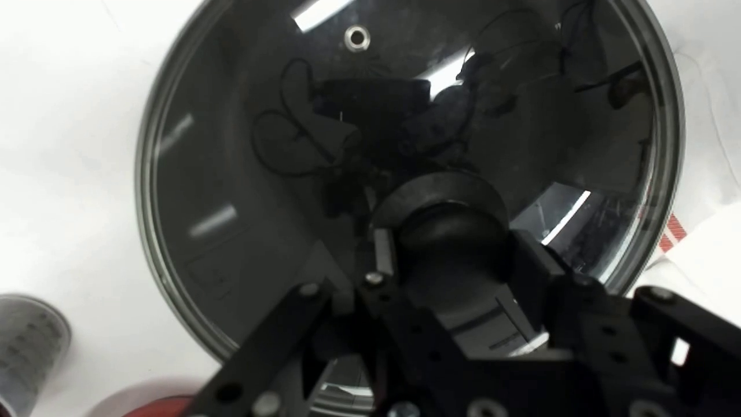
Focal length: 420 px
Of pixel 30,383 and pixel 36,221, pixel 36,221 is lower.
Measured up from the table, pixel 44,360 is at 3.6 centimeters.
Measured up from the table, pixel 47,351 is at 2.9 centimeters.
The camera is 29.9 centimeters above the table.
